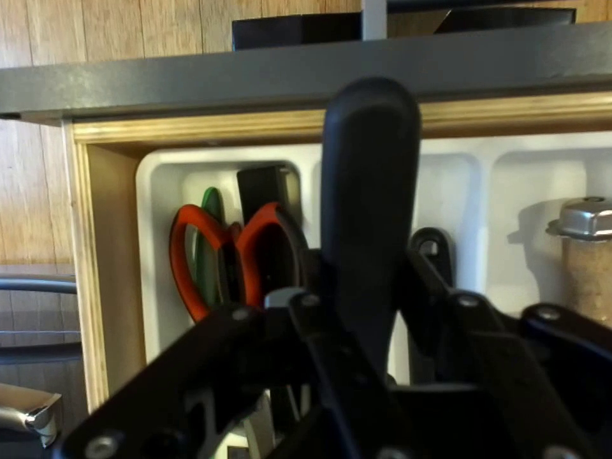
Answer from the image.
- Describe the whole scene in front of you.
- An open wooden drawer sits under a dark counter edge, with a white compartment tray inside it. Scissors with red and black handles and other utensils are on the left, and a clear container of brownish contents with a metallic top is on the right. My dark gripper covers much of the lower middle of the view, and a wooden surface shows outside the drawer.
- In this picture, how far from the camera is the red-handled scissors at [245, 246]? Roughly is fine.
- Approx. 26 centimetres.
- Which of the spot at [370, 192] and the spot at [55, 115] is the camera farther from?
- The spot at [55, 115].
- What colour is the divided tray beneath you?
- White
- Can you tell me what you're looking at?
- I'm looking down into an open wooden drawer fitted with a divided tray that holds scissors, other utensils and a small container with a metallic top.
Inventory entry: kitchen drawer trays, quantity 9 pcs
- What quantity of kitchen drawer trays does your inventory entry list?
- The entry lists 9 pcs of kitchen drawer trays.
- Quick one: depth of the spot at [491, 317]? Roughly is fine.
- Approx. 12 centimetres.
